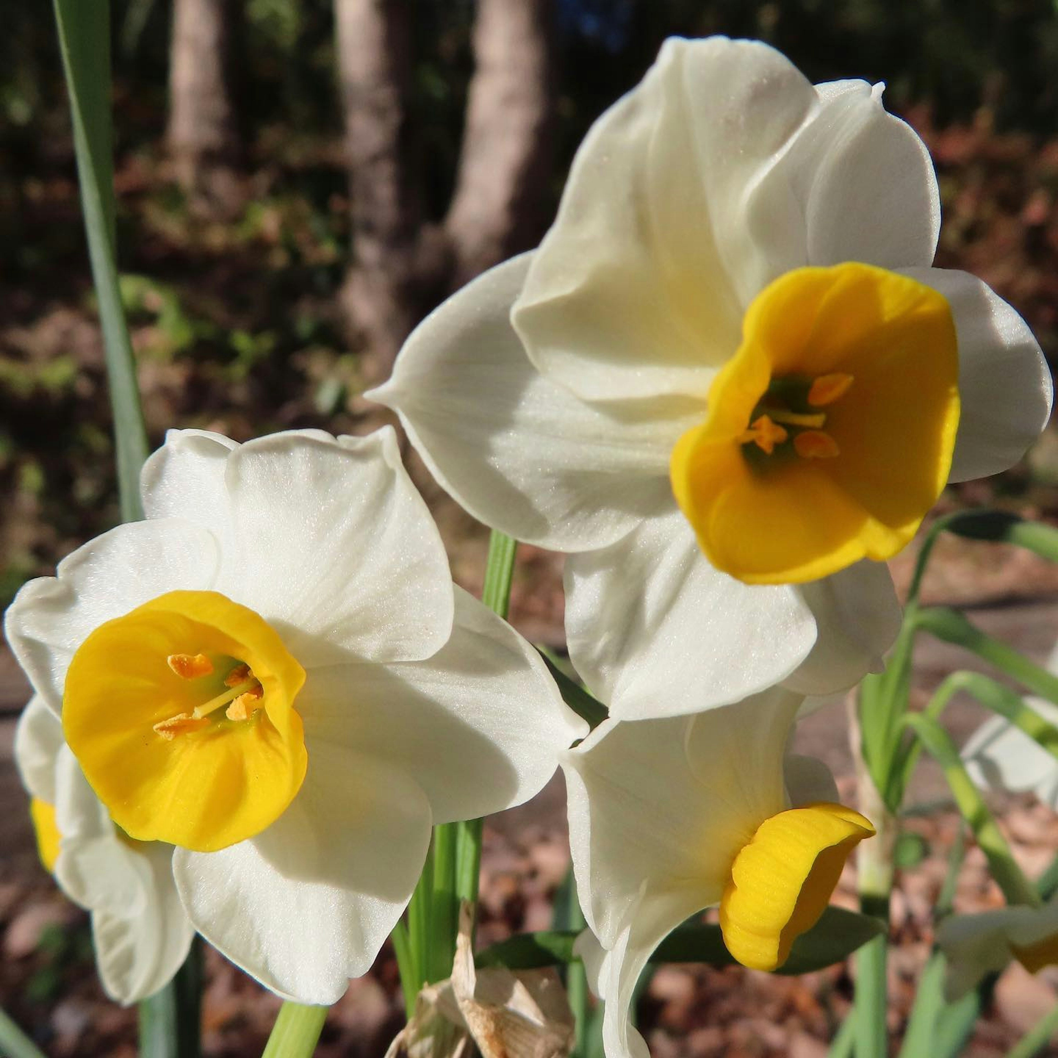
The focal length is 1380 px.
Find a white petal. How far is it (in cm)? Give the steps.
Position in the image: (662, 224)
Edge pixels: (583, 396), (745, 43)
Span in the image = √((745 − 583)² + (396 − 43)²) = 388 px
Real span ≈ 1.8 cm
Distance = focal length × real span / span in the image = 1380 × 1.8 / 388 = 6.4 cm
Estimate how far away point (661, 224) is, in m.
0.063
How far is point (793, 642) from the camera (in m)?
0.064
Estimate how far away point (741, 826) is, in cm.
7.2
